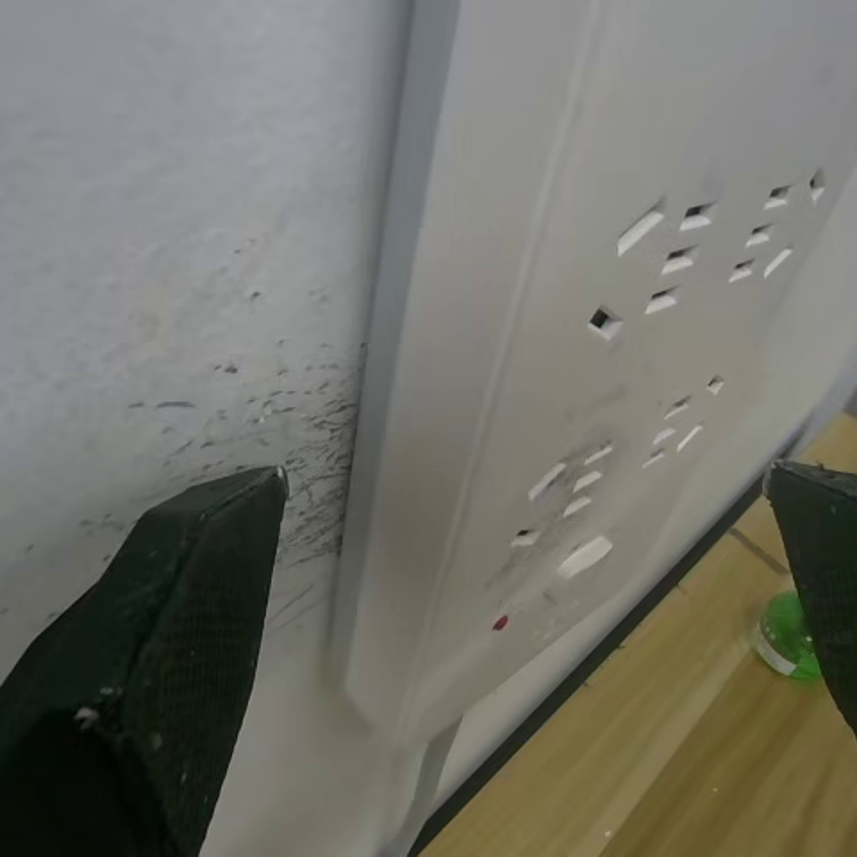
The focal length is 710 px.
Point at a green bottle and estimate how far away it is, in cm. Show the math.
Location: (782, 641)
Opposite edges: (769, 600), (793, 677)
Size in the image = √((793 - 769)² + (677 - 600)²) = 81 px
True size ≈ 4.4 cm
Distance = focal length × true size / size in the image = 710 × 4.4 / 81 = 38.6 cm
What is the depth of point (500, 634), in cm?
15.5
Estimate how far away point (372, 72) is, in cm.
8.0
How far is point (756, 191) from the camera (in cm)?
11.2
